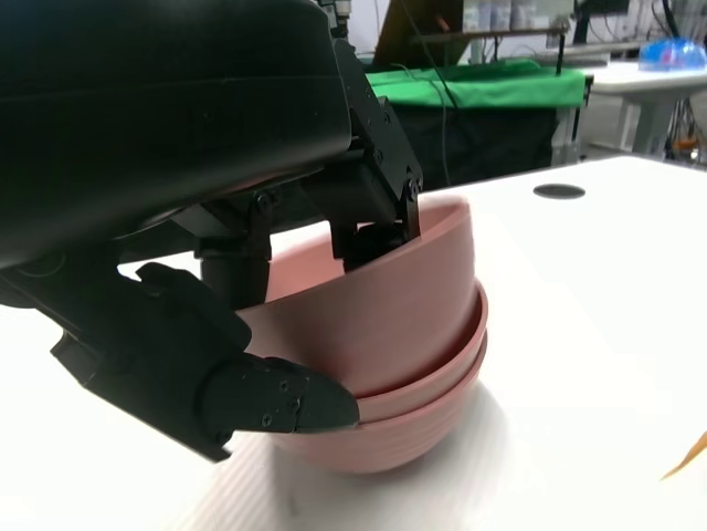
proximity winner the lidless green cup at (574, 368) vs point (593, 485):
lidless green cup not found
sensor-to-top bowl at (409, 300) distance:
14.4 centimeters
